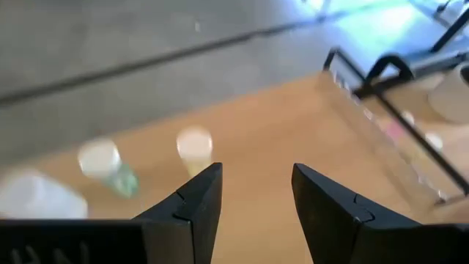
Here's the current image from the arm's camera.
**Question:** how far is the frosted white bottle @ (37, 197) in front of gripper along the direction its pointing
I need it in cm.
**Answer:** 4.0 cm

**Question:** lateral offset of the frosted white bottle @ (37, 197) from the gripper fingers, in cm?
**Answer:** 14.8 cm to the left

